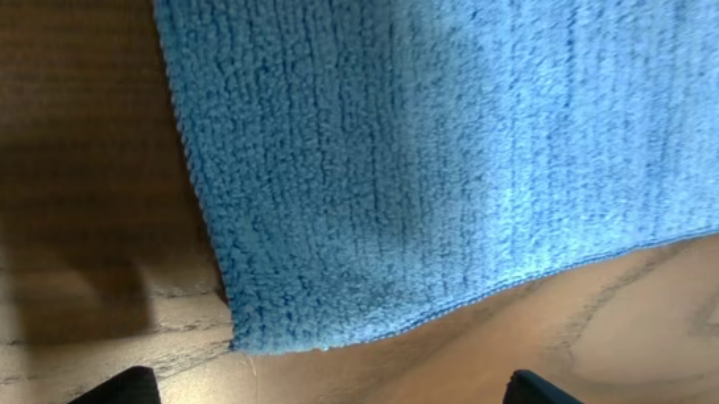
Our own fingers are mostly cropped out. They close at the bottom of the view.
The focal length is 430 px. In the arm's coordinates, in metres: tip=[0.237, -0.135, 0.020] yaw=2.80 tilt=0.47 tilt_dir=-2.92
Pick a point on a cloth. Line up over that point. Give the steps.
Cloth: pixel (447, 147)
Where the gripper would land: (300, 360)
Error right in the image ~ 0.051 m
Error up in the image ~ 0.053 m
Image right, in the arm's axes = (cos(yaw), sin(yaw)) = (cos(2.80), sin(2.80)) = (-0.942, 0.335)
Image up, in the arm's axes = (-sin(yaw), cos(yaw)) = (-0.335, -0.942)
Move = error right * image right + error up * image up = 0.051 * (-0.942, 0.335) + 0.053 * (-0.335, -0.942) = (-0.066, -0.033) m
Target = tip + move = (0.237, -0.135) + (-0.066, -0.033) = (0.171, -0.168) m
Distance to move = sqrt((-0.066)**2 + (-0.033)**2) = 0.074 m
Lined up already (within 0.02 m)? 0.074 >= 0.02, so no
